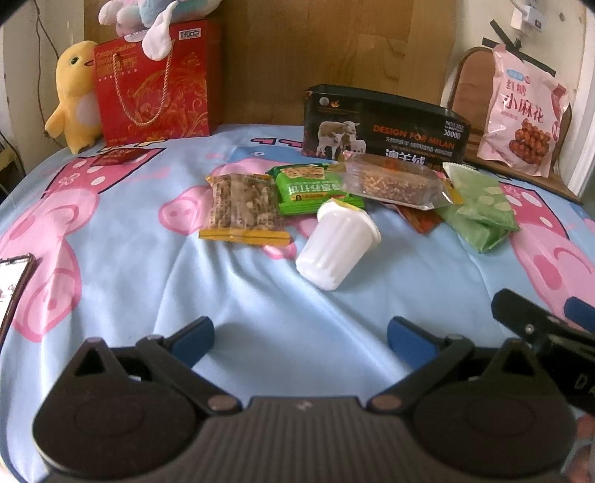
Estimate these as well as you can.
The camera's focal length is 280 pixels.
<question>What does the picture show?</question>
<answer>A gripper faces a table with a blue and pink patterned cloth, holding packaged snacks, a white cup on its side, a black box, a red gift bag and plush toys.</answer>
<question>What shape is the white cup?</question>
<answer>It is a tapered cylinder with a wider rim at one end.</answer>
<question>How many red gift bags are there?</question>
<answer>Just one.</answer>
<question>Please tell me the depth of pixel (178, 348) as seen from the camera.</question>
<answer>0.099 m.</answer>
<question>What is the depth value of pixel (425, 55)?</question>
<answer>0.366 m.</answer>
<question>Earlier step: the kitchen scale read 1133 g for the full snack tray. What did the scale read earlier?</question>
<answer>1133 g</answer>
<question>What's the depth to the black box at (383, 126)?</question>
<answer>0.270 m.</answer>
